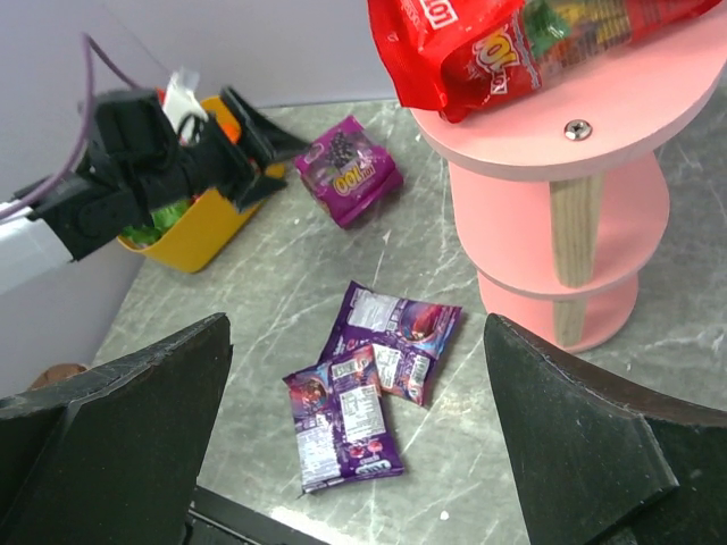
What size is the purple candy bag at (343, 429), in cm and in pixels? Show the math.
True span ≈ 14.9 cm
Endpoints: (330, 361), (353, 481)
Span in pixels = √((353 - 330)² + (481 - 361)²) = 122 px
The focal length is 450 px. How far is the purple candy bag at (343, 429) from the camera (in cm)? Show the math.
Depth = focal length × true span / span in pixels = 450 × 14.9 / 122 = 55.0 cm
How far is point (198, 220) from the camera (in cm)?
73.1
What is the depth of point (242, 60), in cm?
85.3
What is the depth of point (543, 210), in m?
0.40
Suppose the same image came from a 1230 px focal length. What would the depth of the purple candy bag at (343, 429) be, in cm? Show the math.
Depth = focal length × true span / span in pixels = 1230 × 14.9 / 122 = 150.2 cm
